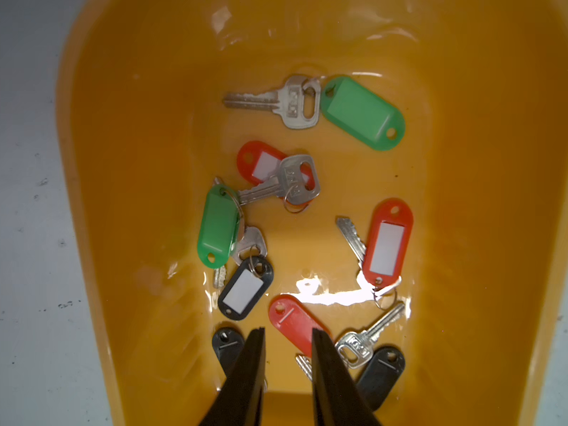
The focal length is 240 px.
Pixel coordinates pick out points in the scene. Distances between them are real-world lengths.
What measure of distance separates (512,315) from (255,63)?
15.5cm

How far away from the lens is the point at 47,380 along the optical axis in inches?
7.45

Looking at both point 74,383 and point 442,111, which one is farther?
point 74,383

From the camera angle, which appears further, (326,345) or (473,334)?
(473,334)

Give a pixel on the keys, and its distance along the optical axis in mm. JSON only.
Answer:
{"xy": [298, 180], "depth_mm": 138}

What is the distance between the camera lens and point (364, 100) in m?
0.124

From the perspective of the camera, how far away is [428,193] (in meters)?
0.133

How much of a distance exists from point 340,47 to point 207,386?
0.688 feet

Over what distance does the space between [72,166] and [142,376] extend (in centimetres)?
9.2

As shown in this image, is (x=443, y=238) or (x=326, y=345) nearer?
(x=326, y=345)

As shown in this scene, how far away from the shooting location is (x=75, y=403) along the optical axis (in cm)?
19.2

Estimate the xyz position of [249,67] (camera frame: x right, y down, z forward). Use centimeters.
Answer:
(-1.9, -7.3, 12.7)

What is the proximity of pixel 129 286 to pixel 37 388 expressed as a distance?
0.605 feet

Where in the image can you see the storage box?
(110, 147)

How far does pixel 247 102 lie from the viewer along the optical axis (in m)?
0.132

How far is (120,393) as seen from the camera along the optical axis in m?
0.100

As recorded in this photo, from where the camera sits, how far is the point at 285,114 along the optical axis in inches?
5.18

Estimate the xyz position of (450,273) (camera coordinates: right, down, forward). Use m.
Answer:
(0.088, 0.030, 0.125)

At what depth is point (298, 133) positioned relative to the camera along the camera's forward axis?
135 mm
